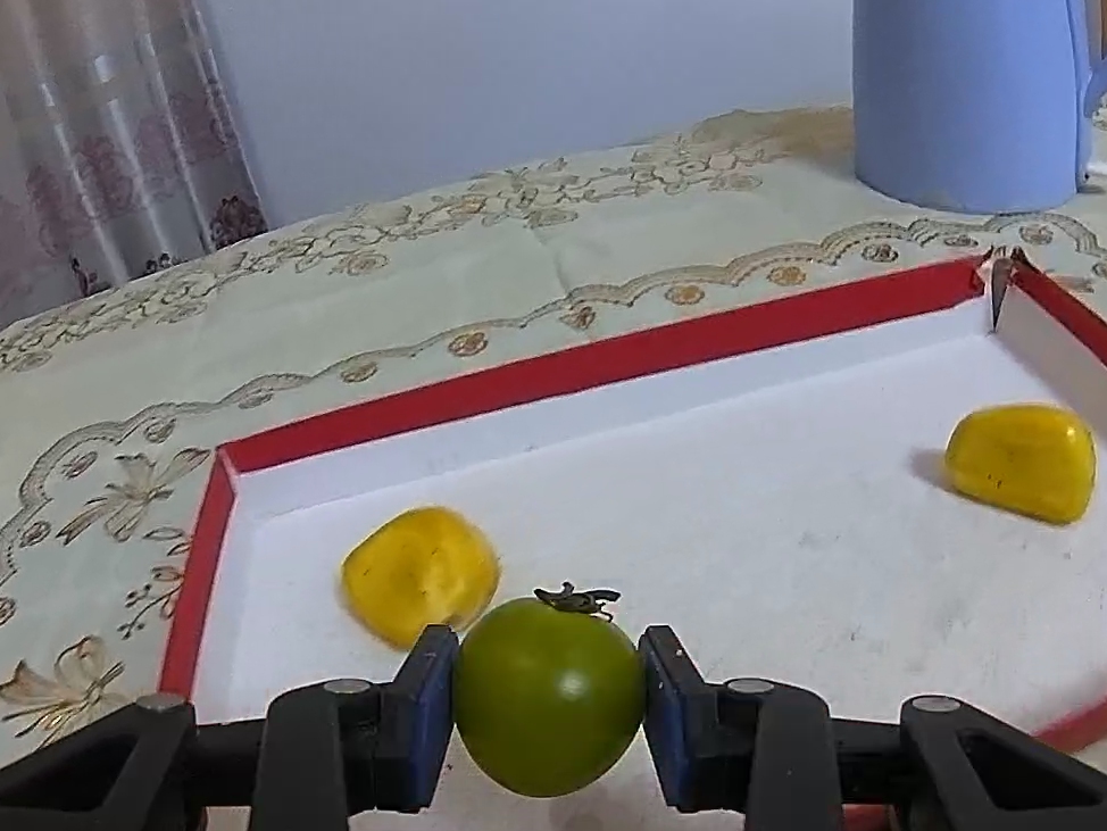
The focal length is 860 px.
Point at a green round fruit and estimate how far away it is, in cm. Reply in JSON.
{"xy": [544, 679], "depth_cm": 12.9}
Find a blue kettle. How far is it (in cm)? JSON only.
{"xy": [974, 79], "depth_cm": 40.0}
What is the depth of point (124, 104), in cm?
106.3
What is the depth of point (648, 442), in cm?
30.5
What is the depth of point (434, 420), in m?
0.306
